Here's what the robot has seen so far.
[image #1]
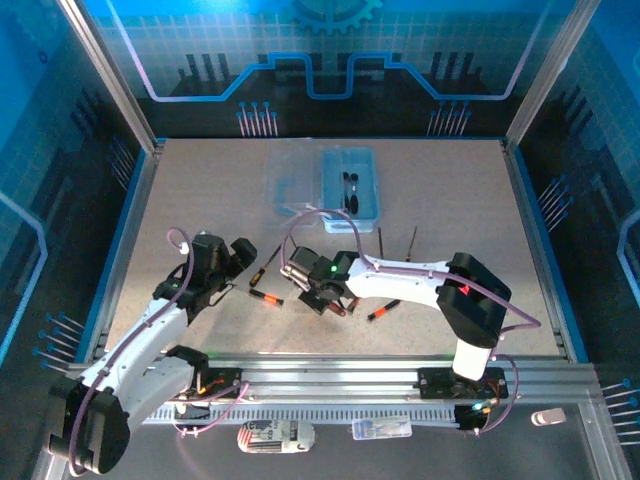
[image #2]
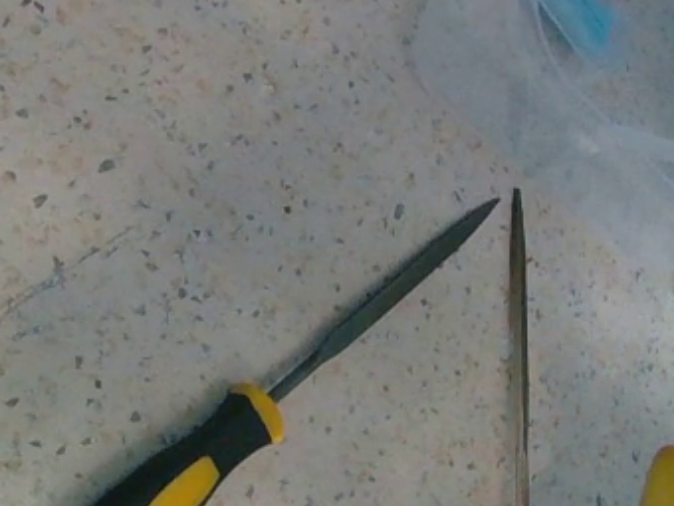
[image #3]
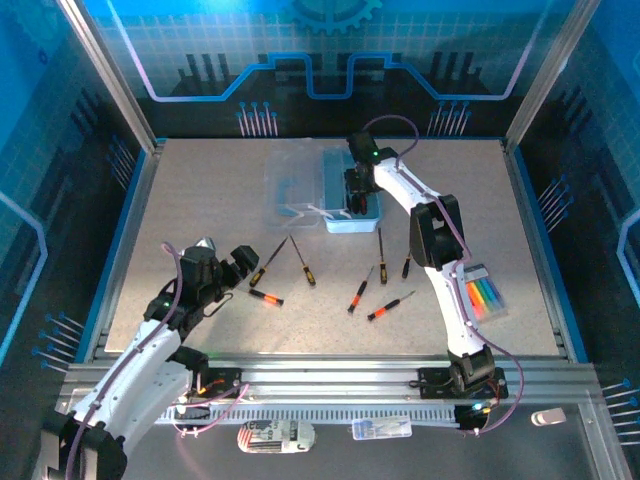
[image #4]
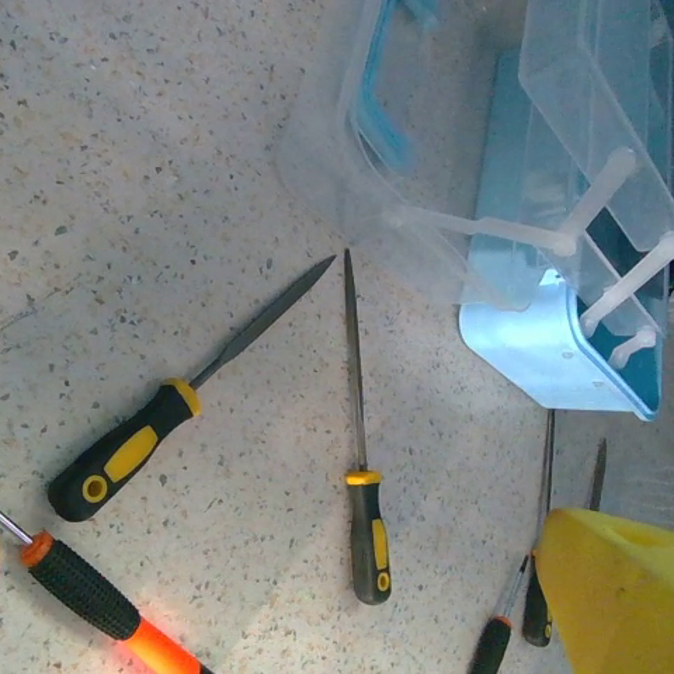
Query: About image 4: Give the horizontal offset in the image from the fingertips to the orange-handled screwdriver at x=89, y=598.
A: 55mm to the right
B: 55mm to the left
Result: B
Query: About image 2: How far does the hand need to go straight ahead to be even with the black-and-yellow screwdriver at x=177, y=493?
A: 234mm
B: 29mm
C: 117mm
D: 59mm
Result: D
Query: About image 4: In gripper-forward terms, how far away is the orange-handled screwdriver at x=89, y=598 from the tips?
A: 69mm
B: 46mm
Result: B
